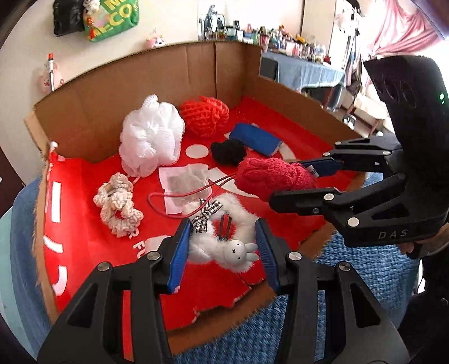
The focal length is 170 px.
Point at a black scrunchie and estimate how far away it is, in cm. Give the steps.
Pixel: (229, 152)
Endpoints: (212, 157), (245, 150)
Apparent span = √((245 − 212)² + (157 − 150)²) = 34 px
Actual span ≈ 4.1 cm
Depth = focal length × actual span ÷ apparent span = 170 × 4.1 ÷ 34 = 20.5 cm
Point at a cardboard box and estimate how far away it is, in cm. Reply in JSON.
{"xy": [83, 115], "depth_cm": 16.4}
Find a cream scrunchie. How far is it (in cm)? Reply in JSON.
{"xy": [114, 196], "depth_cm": 14.5}
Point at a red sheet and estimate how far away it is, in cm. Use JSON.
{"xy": [86, 243], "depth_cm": 12.3}
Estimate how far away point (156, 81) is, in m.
0.205
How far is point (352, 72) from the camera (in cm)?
146.4
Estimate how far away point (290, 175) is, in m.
0.133
